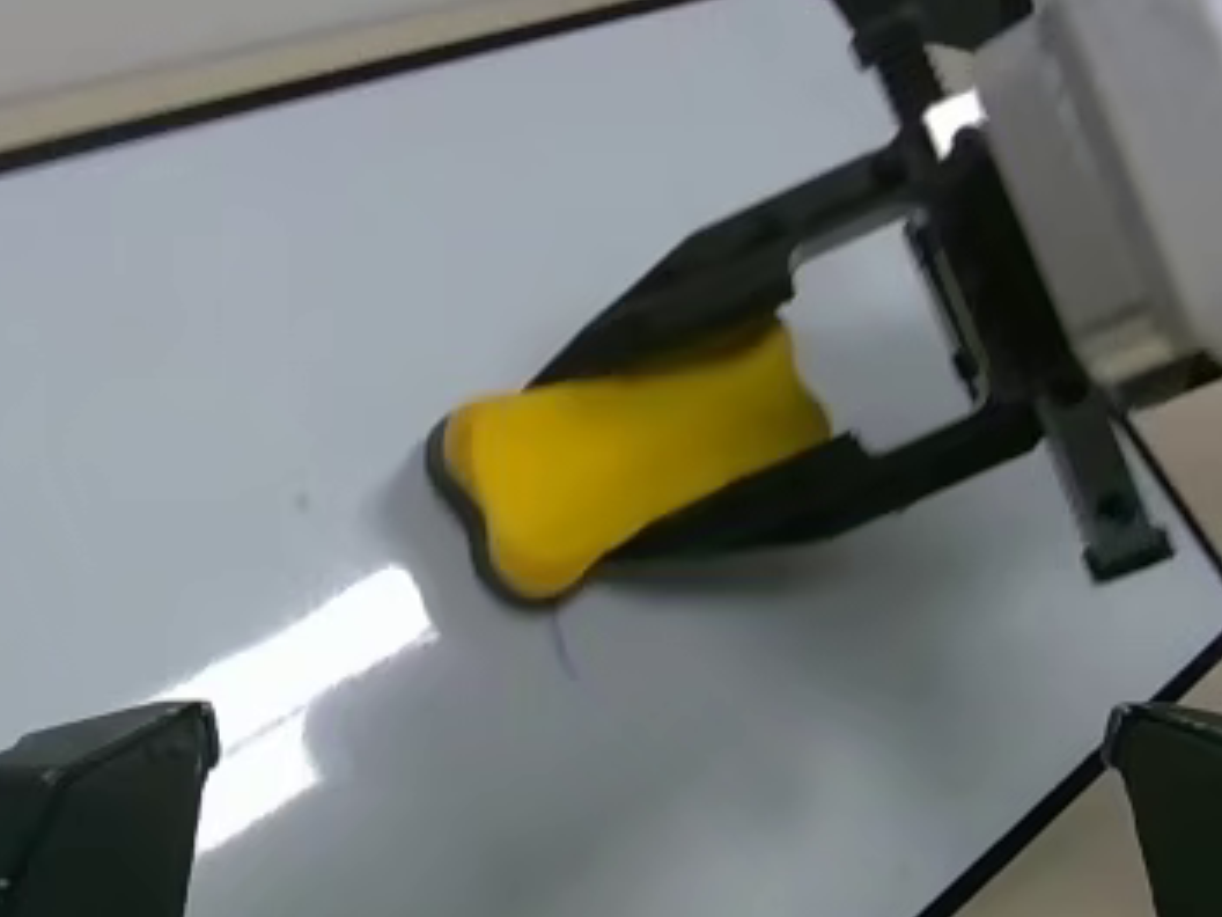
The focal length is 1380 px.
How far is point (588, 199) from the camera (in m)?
0.272
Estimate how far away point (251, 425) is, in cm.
22.4
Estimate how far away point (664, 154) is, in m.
0.286
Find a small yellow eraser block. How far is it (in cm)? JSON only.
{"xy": [560, 470], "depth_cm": 22.7}
